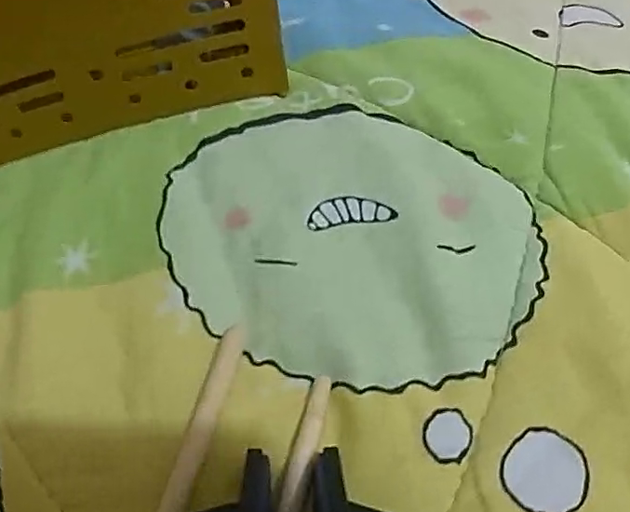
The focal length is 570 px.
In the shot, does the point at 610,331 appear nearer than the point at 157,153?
Yes

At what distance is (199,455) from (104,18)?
0.155 meters

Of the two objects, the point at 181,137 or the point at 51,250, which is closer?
the point at 51,250

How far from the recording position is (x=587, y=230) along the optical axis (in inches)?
6.38

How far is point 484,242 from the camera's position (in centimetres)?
16.1

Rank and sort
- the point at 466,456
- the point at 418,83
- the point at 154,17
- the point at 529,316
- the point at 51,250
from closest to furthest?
the point at 466,456
the point at 529,316
the point at 51,250
the point at 154,17
the point at 418,83

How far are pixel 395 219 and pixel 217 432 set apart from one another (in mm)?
80

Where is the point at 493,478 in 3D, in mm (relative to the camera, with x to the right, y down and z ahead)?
(41, 49, 117)

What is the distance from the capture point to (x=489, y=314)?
14.6cm

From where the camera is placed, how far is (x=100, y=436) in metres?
0.129

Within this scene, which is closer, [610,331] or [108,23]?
[610,331]

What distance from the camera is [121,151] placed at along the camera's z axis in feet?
0.654

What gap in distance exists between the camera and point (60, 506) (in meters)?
0.117

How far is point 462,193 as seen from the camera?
175 mm

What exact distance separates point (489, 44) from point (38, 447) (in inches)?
9.07

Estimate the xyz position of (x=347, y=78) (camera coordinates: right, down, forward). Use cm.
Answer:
(1.3, -7.1, 22.2)

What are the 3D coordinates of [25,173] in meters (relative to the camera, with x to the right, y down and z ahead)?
(-0.112, -0.034, 0.202)

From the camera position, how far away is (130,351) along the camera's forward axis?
5.67 inches

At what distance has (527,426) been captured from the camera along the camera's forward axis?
125 mm

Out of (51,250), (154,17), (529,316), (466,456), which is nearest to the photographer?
(466,456)

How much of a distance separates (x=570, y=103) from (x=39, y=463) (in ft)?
0.709

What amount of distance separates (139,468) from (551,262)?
0.405 feet

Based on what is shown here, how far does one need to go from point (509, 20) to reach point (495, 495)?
0.718 feet
